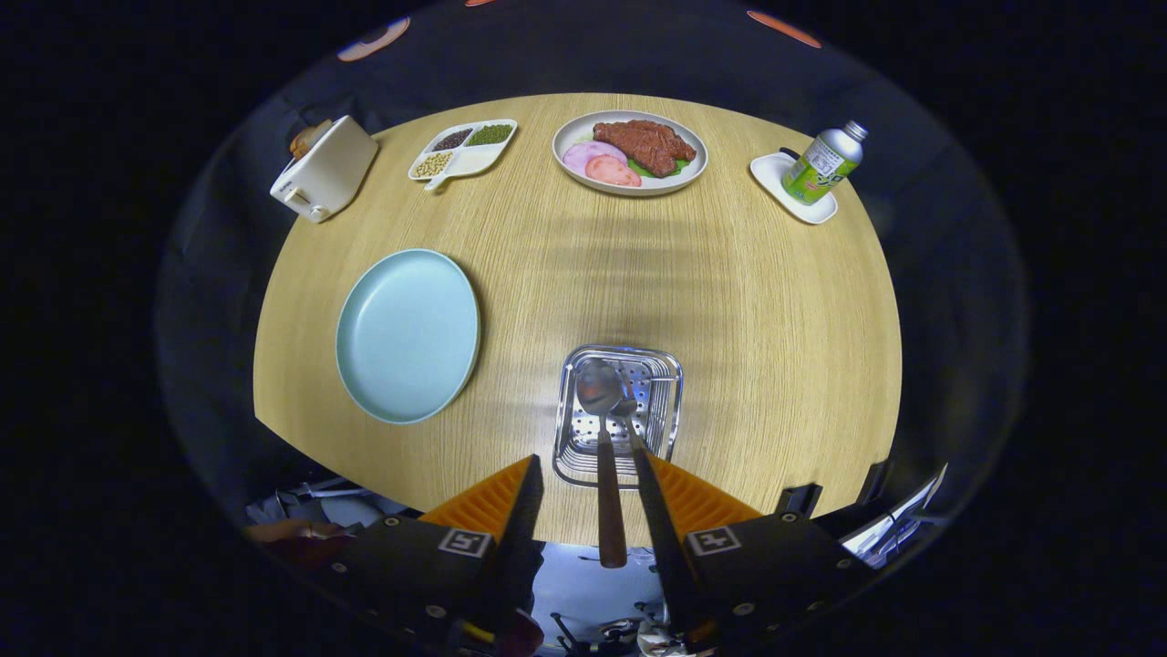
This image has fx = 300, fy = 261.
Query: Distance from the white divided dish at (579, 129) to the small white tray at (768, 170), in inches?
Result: Close to 11.0 in.
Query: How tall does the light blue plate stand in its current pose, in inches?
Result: It stands 0.8 in high.
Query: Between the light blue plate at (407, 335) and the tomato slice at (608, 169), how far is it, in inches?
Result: Just about 12.6 in.
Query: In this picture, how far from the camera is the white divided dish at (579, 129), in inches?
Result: It's 12.5 in away.
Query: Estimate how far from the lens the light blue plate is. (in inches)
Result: Around 11.2 in.
